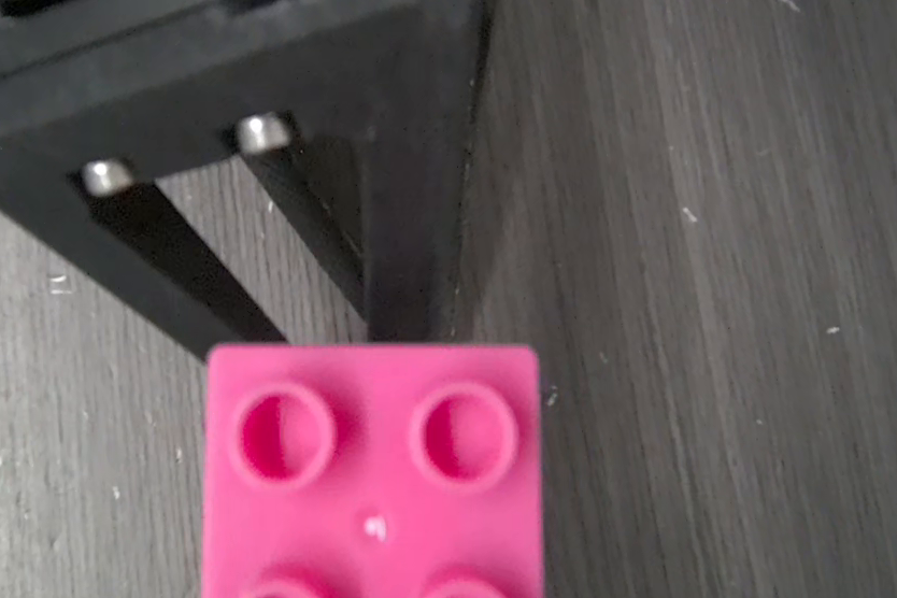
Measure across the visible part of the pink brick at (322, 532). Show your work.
Actual size ≈ 3.3 cm
Endpoints: (203, 532), (541, 532)
Size in pixels = 541 − 203 = 338 px
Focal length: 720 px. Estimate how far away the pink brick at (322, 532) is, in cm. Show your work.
Depth = focal length × actual size ÷ size in pixels = 720 × 3.3 ÷ 338 = 7.0 cm
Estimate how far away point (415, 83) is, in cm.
8.2
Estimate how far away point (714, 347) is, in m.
0.17
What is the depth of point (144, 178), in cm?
9.1
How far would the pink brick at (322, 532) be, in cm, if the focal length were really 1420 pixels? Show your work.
Depth = focal length × actual size ÷ size in pixels = 1420 × 3.3 ÷ 338 = 13.9 cm
